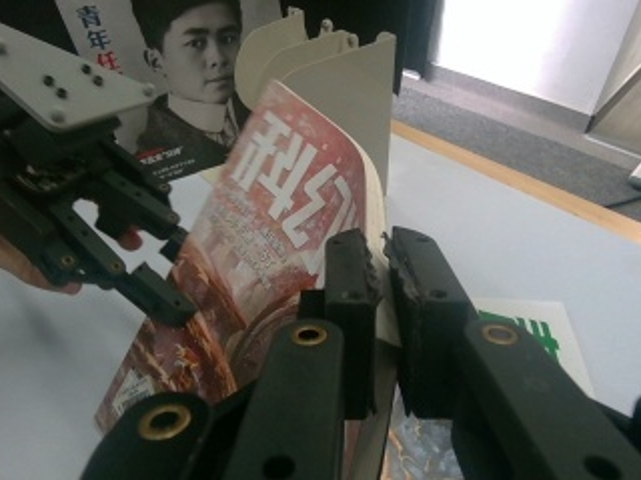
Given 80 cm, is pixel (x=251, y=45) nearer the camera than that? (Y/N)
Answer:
Y.
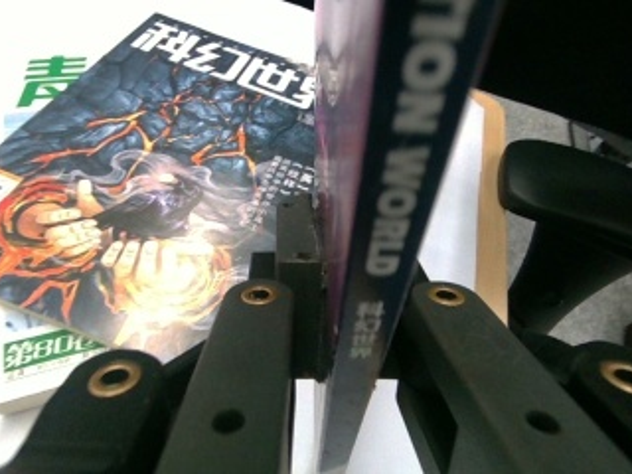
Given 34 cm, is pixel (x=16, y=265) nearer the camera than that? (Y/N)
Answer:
Y.
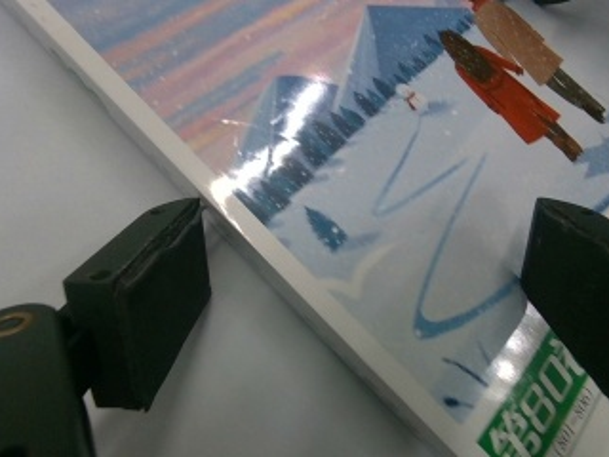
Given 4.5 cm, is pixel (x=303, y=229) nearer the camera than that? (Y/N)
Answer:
N.
